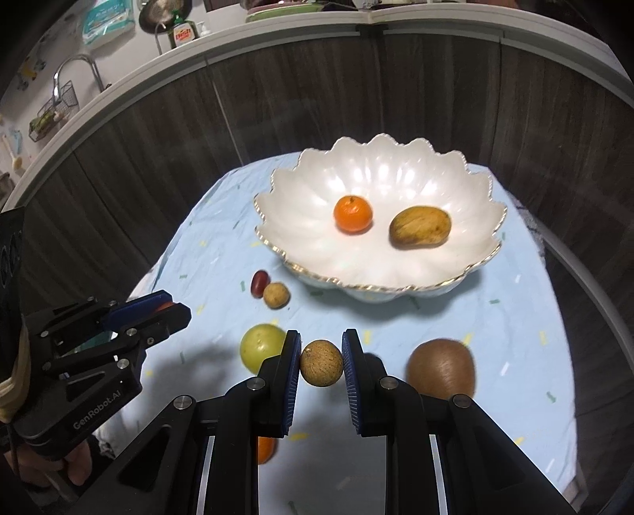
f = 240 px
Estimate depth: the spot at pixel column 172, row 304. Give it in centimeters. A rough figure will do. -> roughly 14 cm
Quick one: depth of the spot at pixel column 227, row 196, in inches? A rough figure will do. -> roughly 16 in
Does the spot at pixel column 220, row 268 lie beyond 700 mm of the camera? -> no
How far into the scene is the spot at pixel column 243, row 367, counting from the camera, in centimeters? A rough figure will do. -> roughly 21 cm
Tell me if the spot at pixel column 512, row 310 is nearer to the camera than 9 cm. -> no
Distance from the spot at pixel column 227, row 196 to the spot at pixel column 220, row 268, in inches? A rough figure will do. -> roughly 7 in
